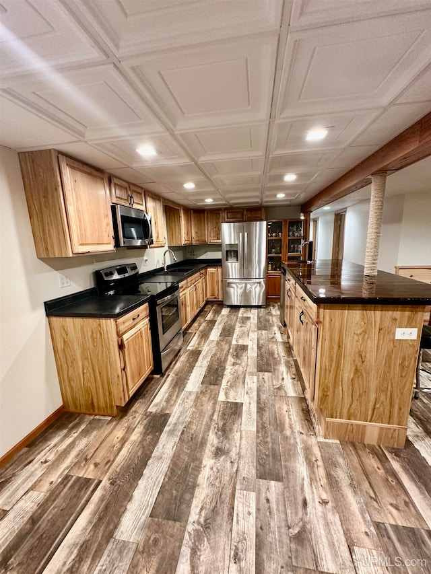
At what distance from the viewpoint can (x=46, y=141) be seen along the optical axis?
1.59 metres

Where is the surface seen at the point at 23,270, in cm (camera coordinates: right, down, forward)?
(-145, -12, 174)

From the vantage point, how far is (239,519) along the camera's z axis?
122 centimetres

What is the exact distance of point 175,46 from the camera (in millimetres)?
910

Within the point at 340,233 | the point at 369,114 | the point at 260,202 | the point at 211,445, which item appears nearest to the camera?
the point at 369,114

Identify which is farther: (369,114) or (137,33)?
(369,114)

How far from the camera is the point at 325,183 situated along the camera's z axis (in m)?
3.18

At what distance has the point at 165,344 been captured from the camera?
2.67 meters

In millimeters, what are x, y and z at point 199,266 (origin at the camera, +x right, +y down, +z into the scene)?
(-334, -440, 4863)

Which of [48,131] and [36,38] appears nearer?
[36,38]

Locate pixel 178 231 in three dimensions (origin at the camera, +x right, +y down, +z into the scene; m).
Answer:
(-0.72, -1.07, 4.46)

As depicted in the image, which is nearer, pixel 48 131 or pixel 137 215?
pixel 48 131

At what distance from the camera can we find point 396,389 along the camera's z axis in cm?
160

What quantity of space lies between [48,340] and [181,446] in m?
1.40

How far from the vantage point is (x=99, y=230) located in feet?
7.07

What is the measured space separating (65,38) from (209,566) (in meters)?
2.26

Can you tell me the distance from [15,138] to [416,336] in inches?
116

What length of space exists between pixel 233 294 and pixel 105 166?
3401 mm

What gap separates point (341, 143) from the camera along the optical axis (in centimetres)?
185

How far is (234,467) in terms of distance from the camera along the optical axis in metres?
1.51

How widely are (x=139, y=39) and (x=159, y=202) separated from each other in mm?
2779

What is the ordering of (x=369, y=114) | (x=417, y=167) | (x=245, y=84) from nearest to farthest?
1. (x=245, y=84)
2. (x=369, y=114)
3. (x=417, y=167)

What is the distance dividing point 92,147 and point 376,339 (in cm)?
247
